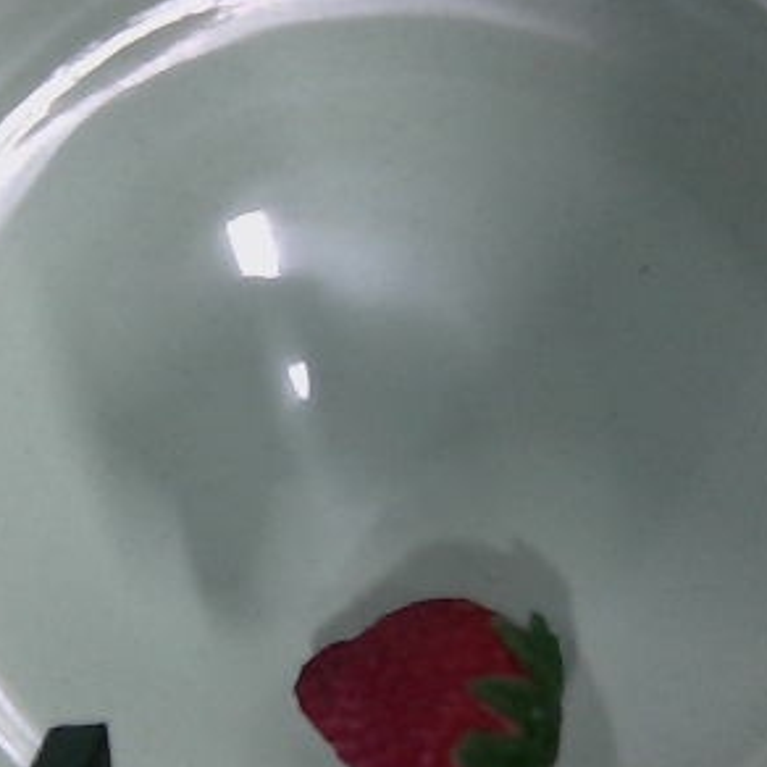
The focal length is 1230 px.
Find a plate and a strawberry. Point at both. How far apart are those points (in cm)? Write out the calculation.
Plate: at (337, 179), depth ≈ 16.2 cm
Strawberry: at (437, 705), depth ≈ 16.2 cm
Gap across the image ≈ 7.1 cm
Depth gap = 16.2 - 16.2 = 0.0 cm
Distance = √(gap across the image² + depth gap²) = √(7.1² + 0.0²) = 7.1 cm
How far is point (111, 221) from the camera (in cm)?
16.5
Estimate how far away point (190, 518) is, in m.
0.179
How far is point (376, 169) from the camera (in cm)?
16.1
